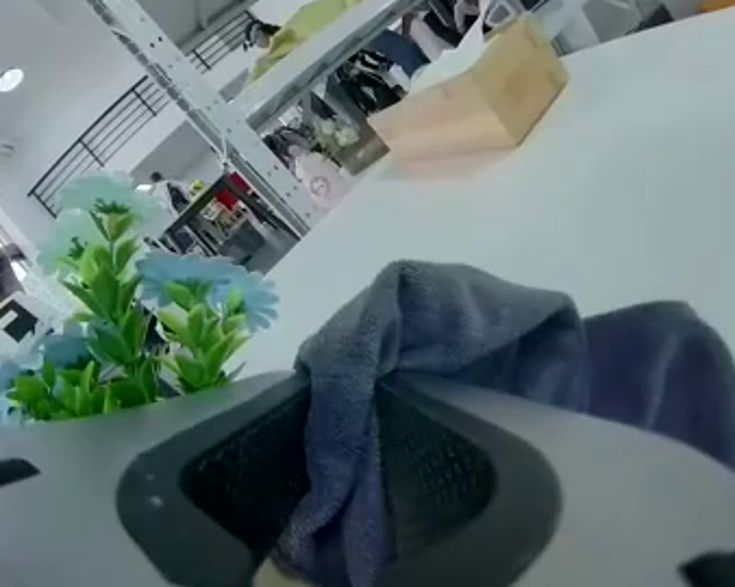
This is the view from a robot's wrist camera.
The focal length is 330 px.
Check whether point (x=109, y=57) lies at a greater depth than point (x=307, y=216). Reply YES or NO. YES
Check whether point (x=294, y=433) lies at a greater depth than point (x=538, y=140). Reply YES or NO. NO
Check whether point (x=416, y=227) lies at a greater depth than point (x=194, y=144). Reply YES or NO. NO
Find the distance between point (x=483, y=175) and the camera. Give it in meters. Estimated at 0.277 m.
